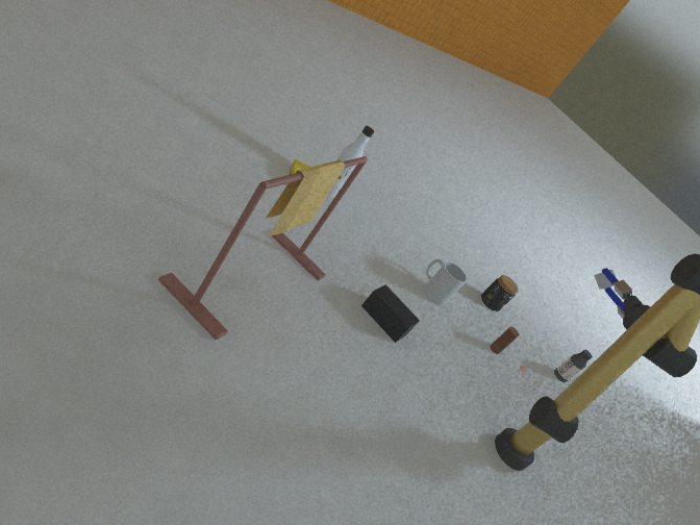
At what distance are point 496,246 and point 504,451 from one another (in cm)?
101.3

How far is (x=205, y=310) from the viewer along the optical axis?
103.0 centimetres

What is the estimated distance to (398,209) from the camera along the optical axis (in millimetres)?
1821

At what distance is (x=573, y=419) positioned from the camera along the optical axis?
1135 mm

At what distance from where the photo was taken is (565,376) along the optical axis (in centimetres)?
158.3

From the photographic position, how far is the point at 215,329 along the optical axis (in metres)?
1.01

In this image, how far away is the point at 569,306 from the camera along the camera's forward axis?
6.666ft

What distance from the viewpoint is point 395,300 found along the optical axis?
131.4cm

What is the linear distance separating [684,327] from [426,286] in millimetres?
660

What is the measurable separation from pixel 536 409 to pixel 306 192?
673 mm

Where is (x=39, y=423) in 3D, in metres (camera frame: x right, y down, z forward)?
(-0.415, 0.215, 0.747)

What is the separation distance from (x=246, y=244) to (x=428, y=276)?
0.55 m

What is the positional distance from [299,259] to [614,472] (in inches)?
38.64

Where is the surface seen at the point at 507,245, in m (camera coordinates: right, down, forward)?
(0.618, -0.068, 2.134)

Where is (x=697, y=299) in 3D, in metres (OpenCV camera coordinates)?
(0.643, 0.068, 0.996)

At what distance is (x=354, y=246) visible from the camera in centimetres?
150.5

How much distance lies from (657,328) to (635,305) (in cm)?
14.0

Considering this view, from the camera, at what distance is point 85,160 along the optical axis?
3.823ft
